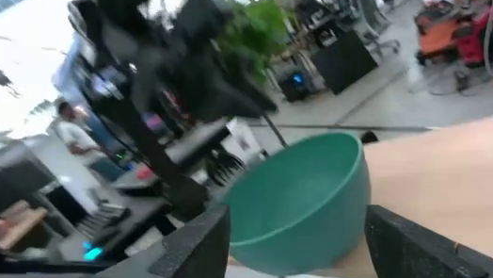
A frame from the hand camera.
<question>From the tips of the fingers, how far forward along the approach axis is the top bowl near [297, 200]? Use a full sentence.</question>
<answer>The forward offset of the top bowl near [297, 200] from the gripper's fingertips along the gripper's axis is 19.1 cm.</answer>
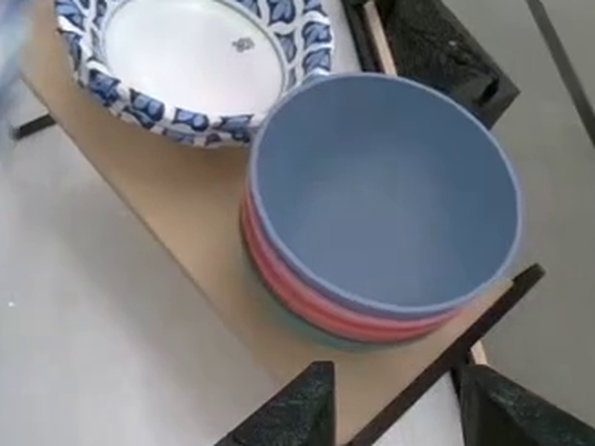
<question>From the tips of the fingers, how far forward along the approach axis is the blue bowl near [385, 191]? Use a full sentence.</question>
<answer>The forward offset of the blue bowl near [385, 191] from the gripper's fingertips along the gripper's axis is 26.6 cm.</answer>
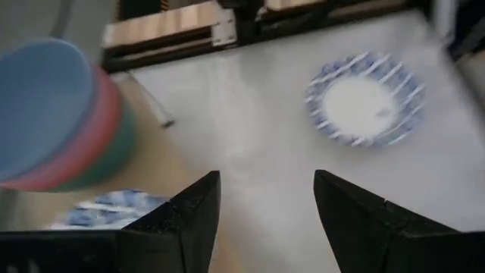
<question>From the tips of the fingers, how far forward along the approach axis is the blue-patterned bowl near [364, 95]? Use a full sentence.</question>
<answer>The forward offset of the blue-patterned bowl near [364, 95] from the gripper's fingertips along the gripper's axis is 36.9 cm.</answer>
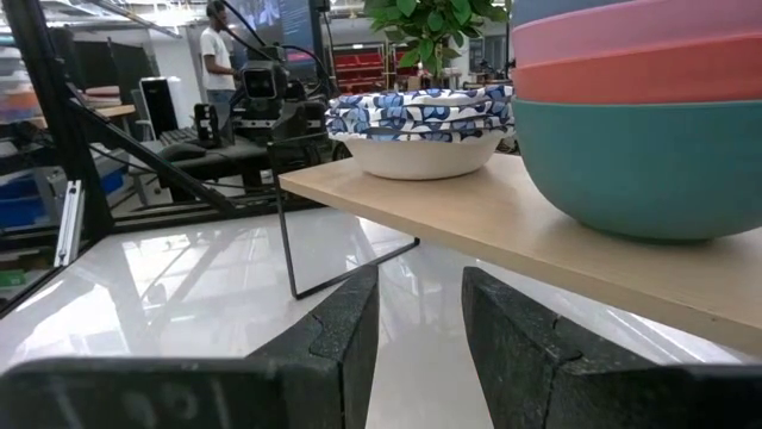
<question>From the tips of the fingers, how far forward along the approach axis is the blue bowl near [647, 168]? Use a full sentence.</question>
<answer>The forward offset of the blue bowl near [647, 168] from the gripper's fingertips along the gripper's axis is 5.8 cm.</answer>
